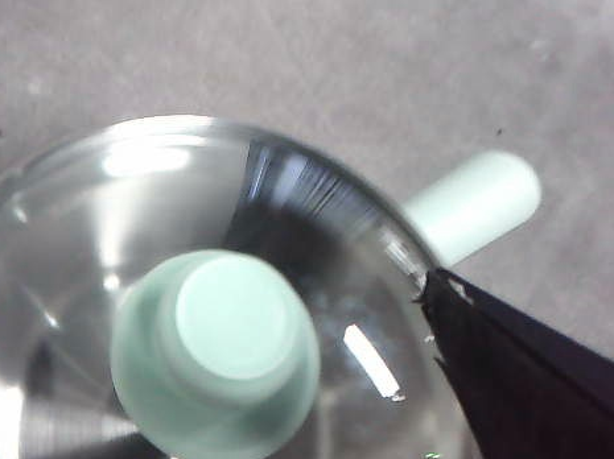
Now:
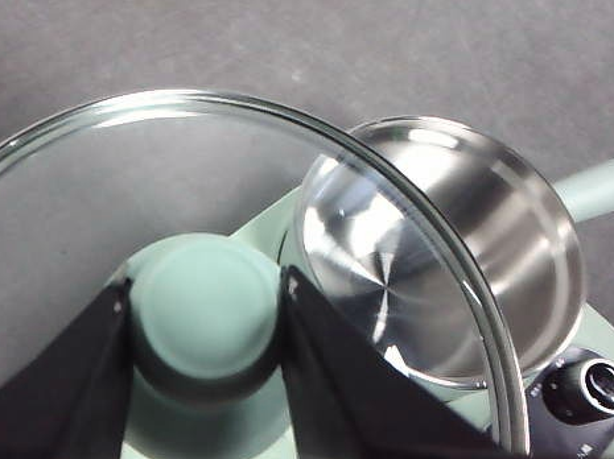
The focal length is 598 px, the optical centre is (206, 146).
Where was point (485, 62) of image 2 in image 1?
[295, 39]
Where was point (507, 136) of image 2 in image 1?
[332, 132]
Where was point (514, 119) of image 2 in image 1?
[339, 108]
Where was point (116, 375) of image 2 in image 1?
on the gripper
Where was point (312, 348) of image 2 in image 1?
on the gripper
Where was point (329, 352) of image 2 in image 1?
on the gripper
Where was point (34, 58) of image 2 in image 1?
out of view
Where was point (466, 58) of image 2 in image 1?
[271, 37]
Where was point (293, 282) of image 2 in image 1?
on the gripper
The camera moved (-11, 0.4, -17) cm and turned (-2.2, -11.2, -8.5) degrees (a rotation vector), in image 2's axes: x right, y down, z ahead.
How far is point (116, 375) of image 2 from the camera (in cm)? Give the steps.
In image 1: it moves with the camera, so can't triangulate
Depth ≈ 10.1 cm
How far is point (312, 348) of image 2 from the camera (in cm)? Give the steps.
In image 1: it moves with the camera, so can't triangulate
Depth ≈ 9.0 cm
